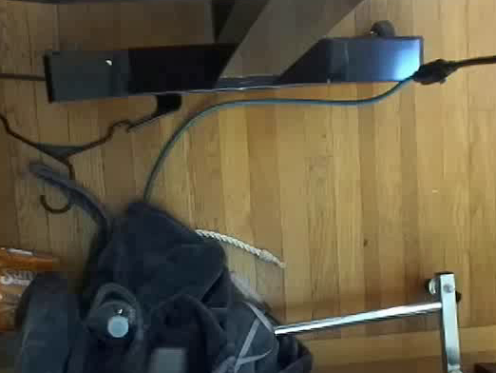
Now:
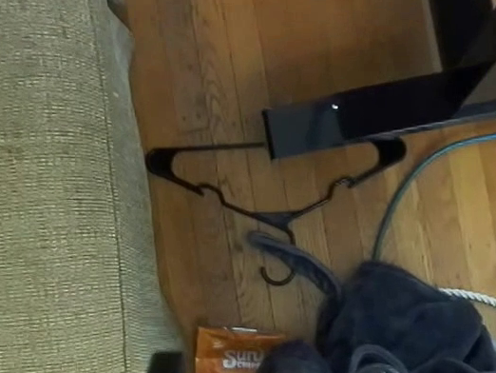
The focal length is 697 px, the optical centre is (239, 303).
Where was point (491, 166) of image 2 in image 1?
[254, 127]
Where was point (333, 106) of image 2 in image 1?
[108, 62]
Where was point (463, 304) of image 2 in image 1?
[213, 246]
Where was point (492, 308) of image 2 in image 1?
[240, 250]
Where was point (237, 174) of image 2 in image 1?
[23, 105]
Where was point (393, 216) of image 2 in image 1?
[165, 161]
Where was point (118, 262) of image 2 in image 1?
out of view
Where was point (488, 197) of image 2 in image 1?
[248, 154]
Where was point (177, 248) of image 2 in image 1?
out of view
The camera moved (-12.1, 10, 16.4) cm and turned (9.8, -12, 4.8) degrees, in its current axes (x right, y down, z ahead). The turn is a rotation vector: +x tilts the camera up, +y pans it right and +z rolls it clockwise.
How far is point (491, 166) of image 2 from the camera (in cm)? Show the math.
In image 1: (254, 127)
Lens distortion: small
Without the rotation = (254, 127) rotated by (-9.8, 12, -4.8) degrees = (391, 240)
Shift in x = 391 - 491 = -100 px
Pixels from centre = 391 - 239 = 152 px
Depth = (focal length × move right - pixels from centre × move ahead) / shift = (697 × (-12.1) - 152 × 16.4) / (-100) = (-8433.7 - 2492.8) / (-100) = -10926.5 / (-100) = 109.3 cm
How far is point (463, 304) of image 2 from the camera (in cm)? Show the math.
In image 1: (213, 246)
Lens distortion: small
Without the rotation = (213, 246) rotated by (-9.8, 12, -4.8) degrees = (361, 362)
Shift in x = 361 - 463 = -102 px
Pixels from centre = 361 - 239 = 122 px
Depth = (focal length × move right - pixels from centre × move ahead) / shift = (697 × (-12.1) - 122 × 16.4) / (-102) = (-8433.7 - 2000.8) / (-102) = -10434.5 / (-102) = 102.3 cm
